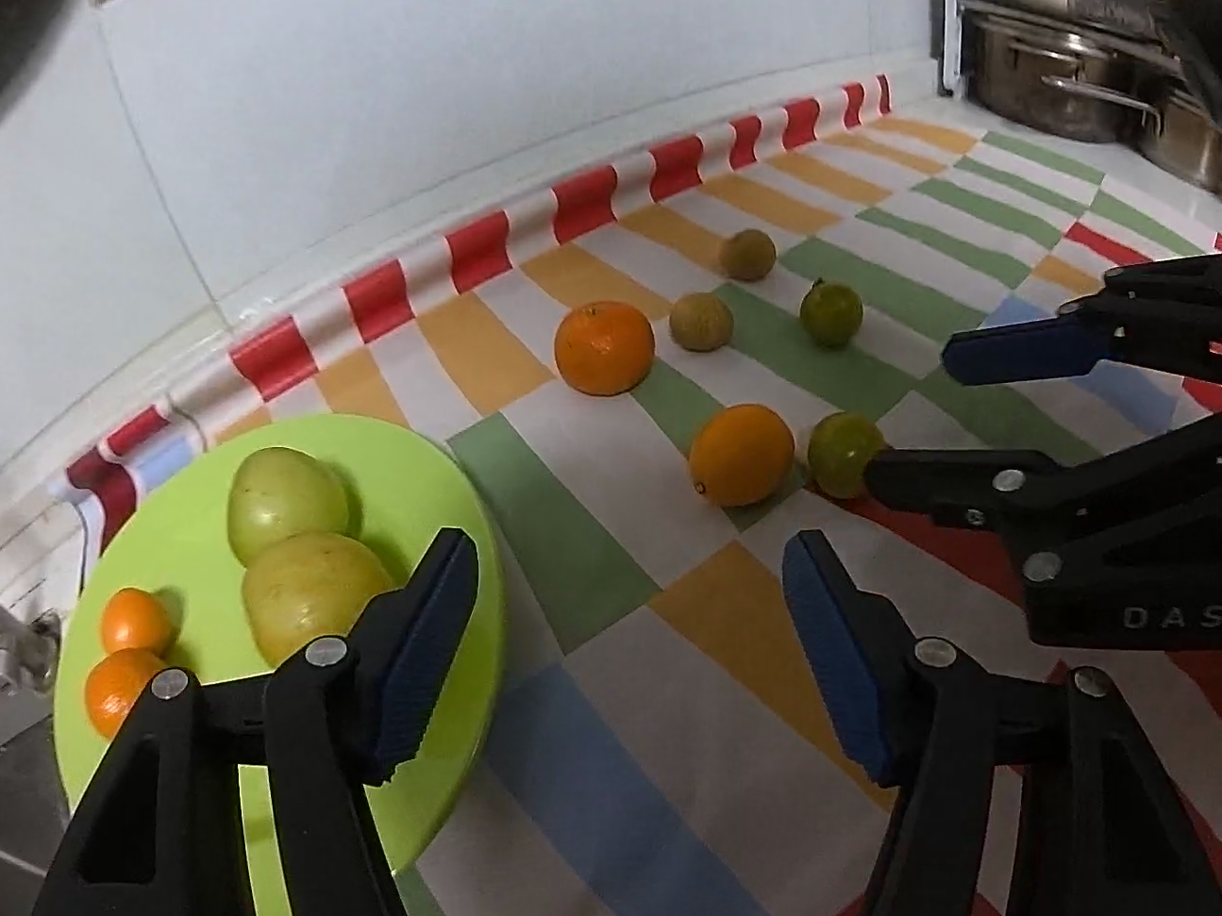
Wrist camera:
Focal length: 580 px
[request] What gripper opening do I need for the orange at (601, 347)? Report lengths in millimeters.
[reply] 41
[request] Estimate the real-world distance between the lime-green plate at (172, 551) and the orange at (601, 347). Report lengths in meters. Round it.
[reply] 0.22
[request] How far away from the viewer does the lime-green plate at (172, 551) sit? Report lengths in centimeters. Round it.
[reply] 20
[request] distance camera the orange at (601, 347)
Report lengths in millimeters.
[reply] 231
